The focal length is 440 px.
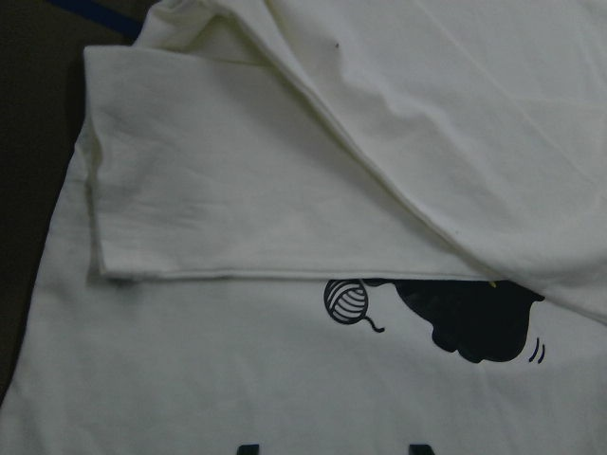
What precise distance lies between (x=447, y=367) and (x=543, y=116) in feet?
0.69

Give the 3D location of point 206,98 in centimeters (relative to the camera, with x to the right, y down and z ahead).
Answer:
(-5.2, -7.1, 23.7)

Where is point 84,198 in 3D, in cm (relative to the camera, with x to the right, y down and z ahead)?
(-10.5, -1.5, 21.1)

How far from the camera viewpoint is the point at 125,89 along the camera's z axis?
22.0cm

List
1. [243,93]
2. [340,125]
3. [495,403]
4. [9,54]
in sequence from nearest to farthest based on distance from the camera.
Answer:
[9,54]
[243,93]
[340,125]
[495,403]

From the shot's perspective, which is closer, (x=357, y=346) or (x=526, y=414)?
(x=357, y=346)

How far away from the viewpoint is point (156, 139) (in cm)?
22.5

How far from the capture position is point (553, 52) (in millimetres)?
357

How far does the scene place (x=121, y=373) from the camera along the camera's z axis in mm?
214

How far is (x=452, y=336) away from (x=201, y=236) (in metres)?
0.18

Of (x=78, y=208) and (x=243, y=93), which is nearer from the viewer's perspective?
(x=78, y=208)

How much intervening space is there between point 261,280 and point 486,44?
0.24 metres

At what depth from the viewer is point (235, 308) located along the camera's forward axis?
23.9 cm

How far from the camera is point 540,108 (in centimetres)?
34.5

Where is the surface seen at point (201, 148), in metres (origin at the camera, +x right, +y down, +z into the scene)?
(-0.054, -0.044, 0.235)

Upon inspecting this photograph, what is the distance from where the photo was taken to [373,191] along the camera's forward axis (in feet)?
0.91

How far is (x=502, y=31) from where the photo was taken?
33.3cm

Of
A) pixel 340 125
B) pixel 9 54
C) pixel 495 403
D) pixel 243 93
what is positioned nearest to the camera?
pixel 9 54

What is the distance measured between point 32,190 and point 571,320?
0.38 meters

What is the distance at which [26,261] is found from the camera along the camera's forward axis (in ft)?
0.66

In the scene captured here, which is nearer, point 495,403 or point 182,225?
point 182,225

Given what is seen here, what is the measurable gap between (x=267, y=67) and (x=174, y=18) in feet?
0.18

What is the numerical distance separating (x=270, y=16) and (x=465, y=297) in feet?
0.72
